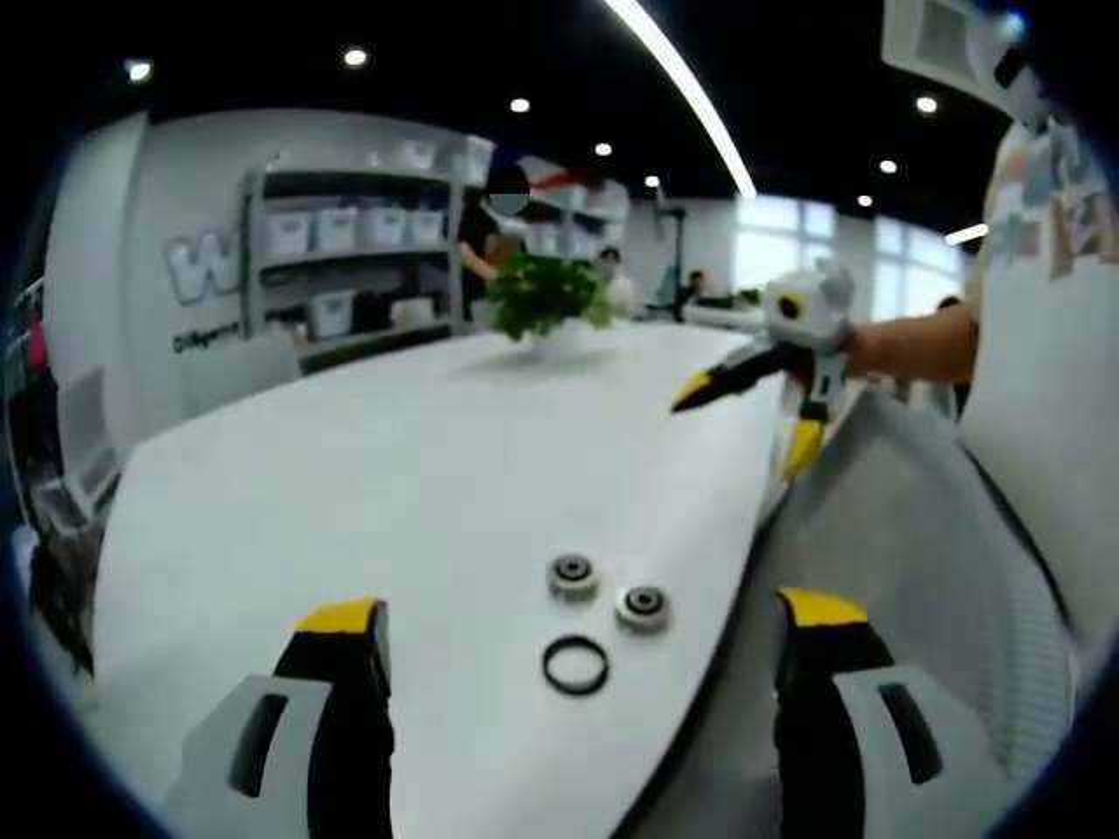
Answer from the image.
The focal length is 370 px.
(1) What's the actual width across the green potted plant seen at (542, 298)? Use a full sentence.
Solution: From the image, the width of the green potted plant seen at (542, 298) is estimated at 12in.
